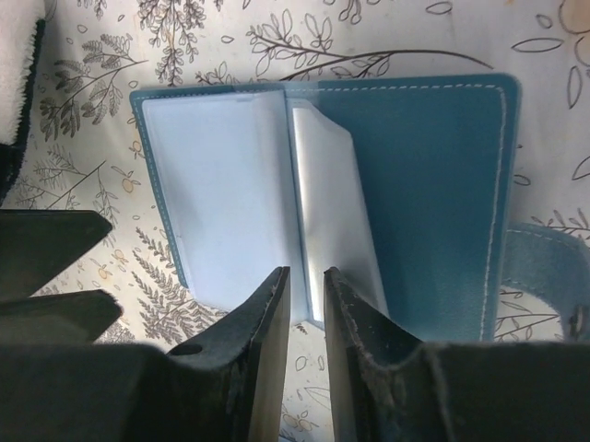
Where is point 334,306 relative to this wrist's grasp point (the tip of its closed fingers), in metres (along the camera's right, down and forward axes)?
(0.007, 0.003, -0.041)

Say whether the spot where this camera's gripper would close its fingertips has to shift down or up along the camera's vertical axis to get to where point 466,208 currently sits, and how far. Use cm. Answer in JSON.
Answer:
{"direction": "up", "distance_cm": 2.4}

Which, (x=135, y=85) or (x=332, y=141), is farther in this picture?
(x=135, y=85)

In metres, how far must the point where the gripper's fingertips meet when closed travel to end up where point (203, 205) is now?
0.057

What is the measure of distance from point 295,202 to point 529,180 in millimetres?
78

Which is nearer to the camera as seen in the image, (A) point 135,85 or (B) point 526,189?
(B) point 526,189

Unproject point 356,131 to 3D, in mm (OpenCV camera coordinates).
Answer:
(20, -29, 129)

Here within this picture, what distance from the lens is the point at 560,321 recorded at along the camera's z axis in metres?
0.124

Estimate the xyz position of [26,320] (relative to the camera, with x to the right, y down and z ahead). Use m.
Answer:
(-0.082, 0.031, 0.123)

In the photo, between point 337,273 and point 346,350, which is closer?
point 346,350

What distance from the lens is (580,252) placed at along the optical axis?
4.35 inches

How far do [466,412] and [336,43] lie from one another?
0.402 ft

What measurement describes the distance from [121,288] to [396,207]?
0.688ft

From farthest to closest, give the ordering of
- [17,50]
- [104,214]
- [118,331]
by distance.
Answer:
[118,331], [104,214], [17,50]

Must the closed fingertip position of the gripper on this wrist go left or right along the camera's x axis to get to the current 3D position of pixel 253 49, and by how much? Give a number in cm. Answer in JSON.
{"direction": "left", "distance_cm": 1.9}

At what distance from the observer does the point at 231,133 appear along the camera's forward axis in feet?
0.489

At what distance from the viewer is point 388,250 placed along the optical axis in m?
0.139

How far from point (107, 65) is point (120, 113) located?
0.022 meters

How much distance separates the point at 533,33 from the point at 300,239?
0.323 feet

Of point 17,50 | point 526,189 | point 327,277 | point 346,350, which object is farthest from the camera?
point 17,50

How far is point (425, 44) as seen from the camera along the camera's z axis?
0.114 meters

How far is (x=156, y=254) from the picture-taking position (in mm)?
231

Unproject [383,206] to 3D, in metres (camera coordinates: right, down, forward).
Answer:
(0.030, -0.005, 0.134)

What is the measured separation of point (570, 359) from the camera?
0.031m

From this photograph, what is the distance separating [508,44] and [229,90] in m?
0.096

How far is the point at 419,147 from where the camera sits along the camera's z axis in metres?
0.120

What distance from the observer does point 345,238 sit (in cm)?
14.2
